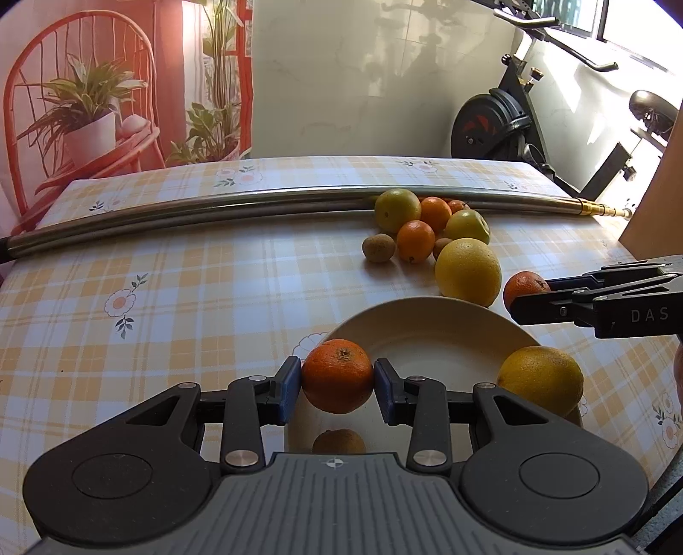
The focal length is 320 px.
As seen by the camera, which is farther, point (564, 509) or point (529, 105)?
point (529, 105)

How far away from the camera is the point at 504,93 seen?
0.970m

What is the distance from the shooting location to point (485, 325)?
22.3 cm

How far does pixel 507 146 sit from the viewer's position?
103.0cm

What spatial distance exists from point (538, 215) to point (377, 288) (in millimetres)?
320

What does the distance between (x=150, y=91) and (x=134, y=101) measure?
0.205ft

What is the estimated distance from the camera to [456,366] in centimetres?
21.5

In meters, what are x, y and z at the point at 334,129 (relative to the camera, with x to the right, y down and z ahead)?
(-0.004, -0.731, 1.345)

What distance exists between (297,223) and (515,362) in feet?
0.788

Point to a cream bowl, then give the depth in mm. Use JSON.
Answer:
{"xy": [427, 337], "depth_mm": 226}

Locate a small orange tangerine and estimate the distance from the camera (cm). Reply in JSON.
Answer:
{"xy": [337, 375], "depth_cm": 13.6}

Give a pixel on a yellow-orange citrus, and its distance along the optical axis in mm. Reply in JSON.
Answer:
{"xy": [540, 380], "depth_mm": 158}

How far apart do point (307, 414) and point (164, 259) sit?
20.3cm

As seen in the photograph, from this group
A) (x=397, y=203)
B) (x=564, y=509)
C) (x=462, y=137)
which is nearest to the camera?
(x=564, y=509)

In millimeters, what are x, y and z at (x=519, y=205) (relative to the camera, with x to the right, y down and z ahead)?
(257, -117, 385)

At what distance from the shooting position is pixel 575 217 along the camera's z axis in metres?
0.424

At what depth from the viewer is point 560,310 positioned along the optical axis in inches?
5.85

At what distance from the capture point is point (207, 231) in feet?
0.994

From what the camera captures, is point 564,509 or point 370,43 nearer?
point 564,509

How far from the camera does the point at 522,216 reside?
0.393 meters

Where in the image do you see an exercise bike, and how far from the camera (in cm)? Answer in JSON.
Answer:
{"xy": [504, 124], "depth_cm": 101.2}
